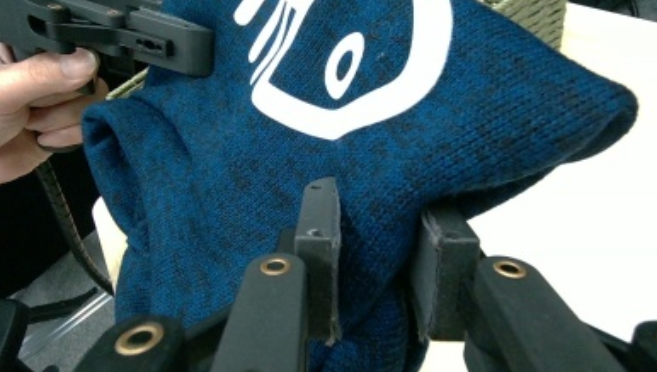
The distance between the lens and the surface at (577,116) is 0.06 m.
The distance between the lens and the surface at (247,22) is 0.17 m.
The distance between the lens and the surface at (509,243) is 0.29 m.
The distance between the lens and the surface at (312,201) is 0.08 m.
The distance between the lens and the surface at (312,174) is 0.11 m.
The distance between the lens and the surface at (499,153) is 0.07 m.
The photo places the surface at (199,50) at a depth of 0.18 m.
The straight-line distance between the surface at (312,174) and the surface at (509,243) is 0.24 m.
